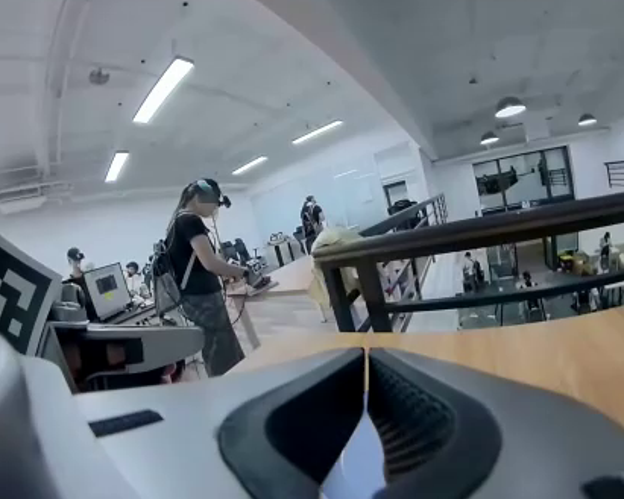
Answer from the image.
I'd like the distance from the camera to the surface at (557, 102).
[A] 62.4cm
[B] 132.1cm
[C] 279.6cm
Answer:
C
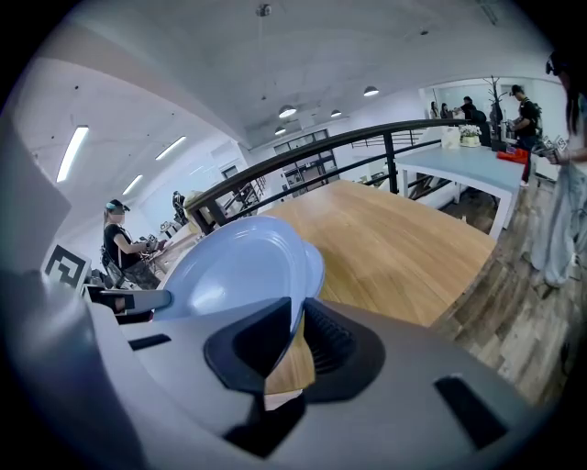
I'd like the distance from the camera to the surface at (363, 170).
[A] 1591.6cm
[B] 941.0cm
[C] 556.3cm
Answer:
C
